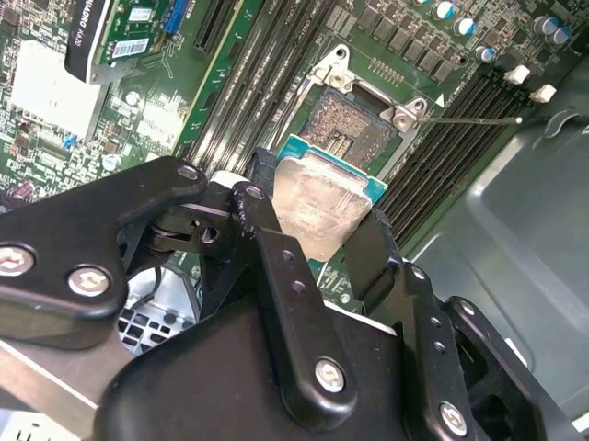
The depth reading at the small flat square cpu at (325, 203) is 14 centimeters.
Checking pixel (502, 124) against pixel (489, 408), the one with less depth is pixel (489, 408).
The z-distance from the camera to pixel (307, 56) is 20 centimeters.
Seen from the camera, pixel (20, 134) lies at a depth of 23 centimeters.
